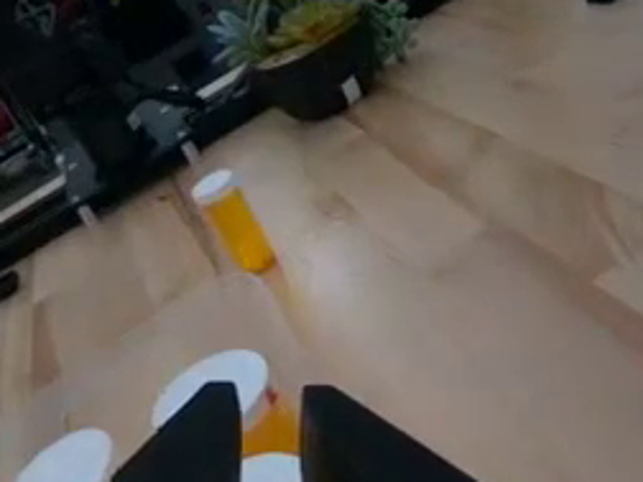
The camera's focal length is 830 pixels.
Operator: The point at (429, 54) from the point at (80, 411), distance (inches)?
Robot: 15.4
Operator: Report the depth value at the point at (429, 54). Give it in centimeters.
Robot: 66.9
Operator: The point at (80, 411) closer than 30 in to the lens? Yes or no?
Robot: Yes
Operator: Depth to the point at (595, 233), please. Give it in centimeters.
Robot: 38.7
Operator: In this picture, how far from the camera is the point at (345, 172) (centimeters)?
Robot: 55.7
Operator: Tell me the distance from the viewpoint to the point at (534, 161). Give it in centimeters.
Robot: 46.3
